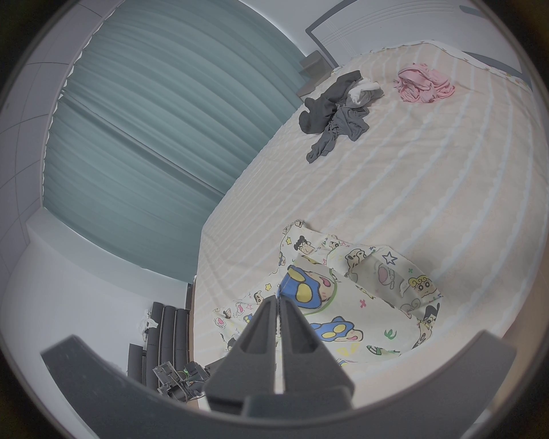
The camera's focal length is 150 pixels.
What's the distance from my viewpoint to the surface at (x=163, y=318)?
Approximately 1.486m.
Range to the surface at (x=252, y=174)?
Roughly 0.997m.
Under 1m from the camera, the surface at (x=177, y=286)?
No
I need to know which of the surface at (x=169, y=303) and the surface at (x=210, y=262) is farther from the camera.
The surface at (x=169, y=303) is more distant.
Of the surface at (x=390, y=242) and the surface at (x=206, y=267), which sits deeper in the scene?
Looks like the surface at (x=206, y=267).
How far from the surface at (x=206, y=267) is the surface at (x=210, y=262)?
Straight line: 0.047m.
